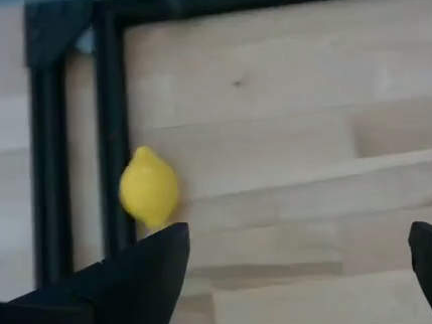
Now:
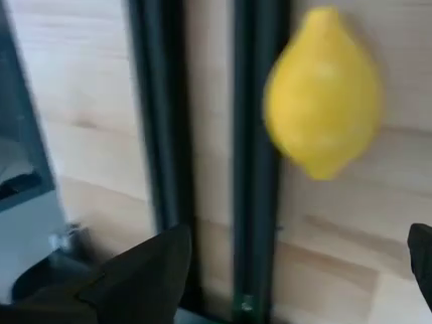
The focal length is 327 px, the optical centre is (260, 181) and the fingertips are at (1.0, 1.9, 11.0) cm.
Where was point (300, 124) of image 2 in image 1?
[139, 196]
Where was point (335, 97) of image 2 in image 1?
[154, 181]
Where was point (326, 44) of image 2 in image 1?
[146, 161]
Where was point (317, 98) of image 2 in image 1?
[146, 183]
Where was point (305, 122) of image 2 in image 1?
[142, 195]
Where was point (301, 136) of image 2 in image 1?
[141, 203]
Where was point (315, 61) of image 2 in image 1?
[142, 167]
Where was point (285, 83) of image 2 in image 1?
[128, 178]
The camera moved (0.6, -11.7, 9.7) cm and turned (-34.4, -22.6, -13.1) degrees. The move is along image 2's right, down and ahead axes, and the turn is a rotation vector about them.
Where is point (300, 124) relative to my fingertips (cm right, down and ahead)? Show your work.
Same point in image 1: (139, 196)
Lens distortion: small
Without the rotation = (139, 196) rotated by (34.4, 22.6, 13.1) degrees = (292, -34)
Shift in y = -34 − 124 = -158 px
Pixels from centre = -34 − 181 = -215 px
Depth = (focal length × move down − pixels from centre × move ahead) / shift = (327 × (-11.7) − (-215) × 9.7) / (-158) = (-3825.9 − (-2085.5)) / (-158) = -1740.4 / (-158) = 11.0 cm
Right of the camera = (x − centre x) × depth / focal length = (300 − 260) × 11.0 / 327 = 1.3 cm
Down from the camera = (y − centre y) × depth / focal length = (124 − 181) × 11.0 / 327 = -1.9 cm
Offset = (right, down, depth) − fingertips = (1.3, -1.9, 11.0) − (1.0, 1.9, 11.0) = (0.3, -3.8, 0.0) cm
Is that point where the fingertips would close? no
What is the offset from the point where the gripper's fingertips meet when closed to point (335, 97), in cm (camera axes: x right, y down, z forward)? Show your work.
Same point in image 1: (154, 181)
Lens distortion: small
Without the rotation = (154, 181) rotated by (34.4, 22.6, 13.1) degrees = (311, -52)
Shift in y = -52 − 97 = -149 px
Pixels from centre = -52 − 181 = -233 px
Depth = (focal length × move down − pixels from centre × move ahead) / shift = (327 × (-11.7) − (-233) × 9.7) / (-149) = (-3825.9 − (-2260.1)) / (-149) = -1565.8 / (-149) = 10.5 cm
Right of the camera = (x − centre x) × depth / focal length = (335 − 260) × 10.5 / 327 = 2.4 cm
Down from the camera = (y − centre y) × depth / focal length = (97 − 181) × 10.5 / 327 = -2.7 cm
Offset = (right, down, depth) − fingertips = (2.4, -2.7, 10.5) − (1.0, 1.9, 11.0) = (1.4, -4.6, -0.5) cm
Is that point where the fingertips would close? no
